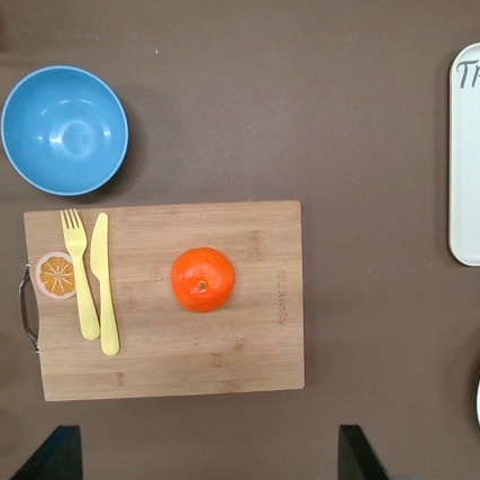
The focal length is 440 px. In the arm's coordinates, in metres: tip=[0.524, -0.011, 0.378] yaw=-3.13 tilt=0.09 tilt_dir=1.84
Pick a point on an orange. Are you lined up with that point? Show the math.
Orange: at (204, 273)
Going straight down, the gripper lands at: (222, 276)
Offset right in the picture: about -0.021 m
Offset up in the picture: about 0.004 m
Picture right, in the arm's axes = (cos(yaw), sin(yaw)) = (cos(-3.13), sin(-3.13)) = (-1.000, -0.012)
Picture up, in the arm's axes = (-sin(yaw), cos(yaw)) = (0.012, -1.000)
Move = offset right * picture right + offset up * picture up = -0.021 * (-1.000, -0.012) + 0.004 * (0.012, -1.000) = (0.021, -0.004) m
Goal = tip + move = (0.524, -0.011) + (0.021, -0.004) = (0.545, -0.015) m
Distance to move = sqrt(0.021^2 + (-0.004)^2) = 0.021 m
Lined up (within 0.02 m)? 0.021 >= 0.02, so no
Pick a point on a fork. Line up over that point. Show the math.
Fork: at (75, 240)
Going straight down, the gripper lands at: (222, 276)
Offset right in the picture: about -0.174 m
Offset up in the picture: about 0.040 m
Picture right, in the arm's axes = (cos(yaw), sin(yaw)) = (cos(-3.13), sin(-3.13)) = (-1.000, -0.012)
Picture up, in the arm's axes = (-sin(yaw), cos(yaw)) = (0.012, -1.000)
Move = offset right * picture right + offset up * picture up = -0.174 * (-1.000, -0.012) + 0.040 * (0.012, -1.000) = (0.174, -0.038) m
Goal = tip + move = (0.524, -0.011) + (0.174, -0.038) = (0.698, -0.049) m
Distance to move = sqrt(0.174^2 + (-0.038)^2) = 0.178 m
Lined up before the move (within 0.02 m)? 0.178 >= 0.02, so no
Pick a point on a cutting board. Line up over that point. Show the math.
Cutting board: at (243, 346)
Going straight down, the gripper lands at: (222, 276)
Offset right in the picture: about 0.022 m
Offset up in the picture: about -0.099 m
Picture right, in the arm's axes = (cos(yaw), sin(yaw)) = (cos(-3.13), sin(-3.13)) = (-1.000, -0.012)
Picture up, in the arm's axes = (-sin(yaw), cos(yaw)) = (0.012, -1.000)
Move = offset right * picture right + offset up * picture up = 0.022 * (-1.000, -0.012) + (-0.099) * (0.012, -1.000) = (-0.023, 0.099) m
Goal = tip + move = (0.524, -0.011) + (-0.023, 0.099) = (0.501, 0.088) m
Distance to move = sqrt((-0.023)^2 + 0.099^2) = 0.102 m
Lined up before the move (within 0.02 m)? 0.102 >= 0.02, so no
